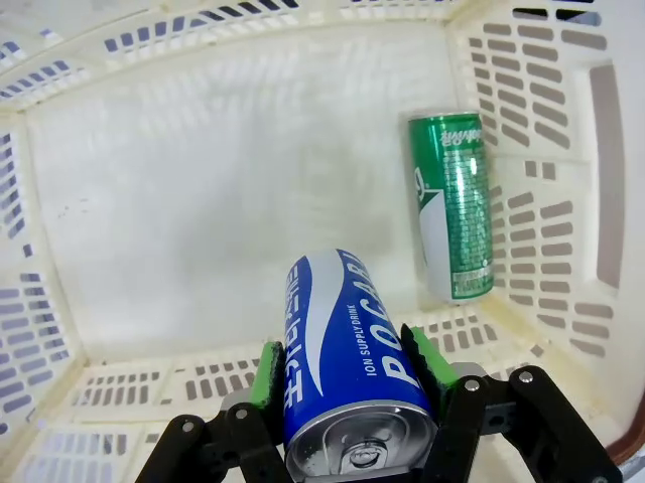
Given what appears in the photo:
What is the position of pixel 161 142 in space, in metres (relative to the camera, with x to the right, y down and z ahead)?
(-0.119, -0.079, 0.245)

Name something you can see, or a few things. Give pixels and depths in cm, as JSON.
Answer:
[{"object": "blue can", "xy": [338, 332], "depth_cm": 12.5}, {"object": "green can", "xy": [455, 201], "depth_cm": 22.7}]

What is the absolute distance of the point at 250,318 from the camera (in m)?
0.28

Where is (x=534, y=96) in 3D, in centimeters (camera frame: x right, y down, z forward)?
(12.0, -8.6, 17.0)

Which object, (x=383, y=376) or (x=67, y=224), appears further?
(x=67, y=224)

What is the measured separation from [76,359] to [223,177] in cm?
21.5

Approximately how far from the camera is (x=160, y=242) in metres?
0.26

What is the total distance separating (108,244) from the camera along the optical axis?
259 mm

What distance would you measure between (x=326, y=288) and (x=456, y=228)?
0.12 meters

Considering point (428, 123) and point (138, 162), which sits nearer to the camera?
point (428, 123)

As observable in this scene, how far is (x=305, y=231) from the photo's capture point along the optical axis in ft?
0.89

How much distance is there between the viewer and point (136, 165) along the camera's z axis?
9.72 inches

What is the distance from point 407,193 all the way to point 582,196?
13.7cm

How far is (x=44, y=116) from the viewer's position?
0.741 ft

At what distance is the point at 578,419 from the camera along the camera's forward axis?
73mm

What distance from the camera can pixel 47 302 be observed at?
24.6 cm

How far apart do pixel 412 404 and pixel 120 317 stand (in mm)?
268
